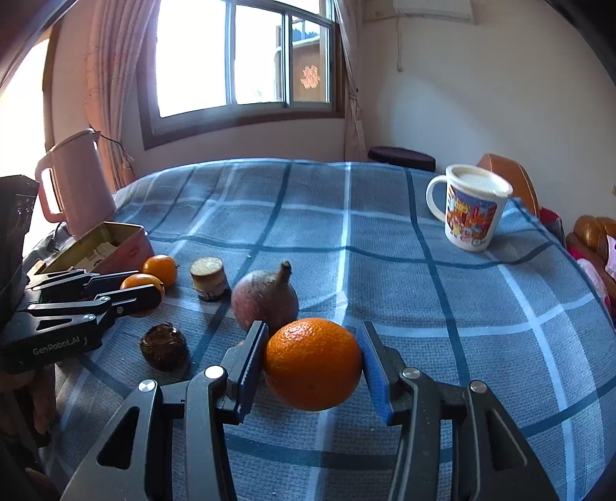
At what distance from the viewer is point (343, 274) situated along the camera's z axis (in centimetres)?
22.1

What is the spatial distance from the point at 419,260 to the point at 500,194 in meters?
0.14

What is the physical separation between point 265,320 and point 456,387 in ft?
0.39

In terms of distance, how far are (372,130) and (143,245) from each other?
2.52 meters

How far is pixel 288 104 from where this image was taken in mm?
1528

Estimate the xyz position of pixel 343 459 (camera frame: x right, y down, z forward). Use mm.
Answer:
(18, 108, 97)

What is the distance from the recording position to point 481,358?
144 mm

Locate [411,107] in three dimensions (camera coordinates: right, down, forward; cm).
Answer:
(97.2, -152.6, 175.6)

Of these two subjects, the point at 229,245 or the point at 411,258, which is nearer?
the point at 411,258

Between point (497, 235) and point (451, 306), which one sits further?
point (497, 235)

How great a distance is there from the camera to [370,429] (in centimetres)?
11.3

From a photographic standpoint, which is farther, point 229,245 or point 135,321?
point 229,245

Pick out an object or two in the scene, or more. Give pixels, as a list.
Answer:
- window (246, 58)

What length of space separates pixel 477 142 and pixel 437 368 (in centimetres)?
230.7

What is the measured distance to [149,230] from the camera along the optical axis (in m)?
0.33

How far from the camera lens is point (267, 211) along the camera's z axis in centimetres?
33.9

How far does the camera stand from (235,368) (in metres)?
0.08

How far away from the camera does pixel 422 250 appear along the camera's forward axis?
0.27 metres
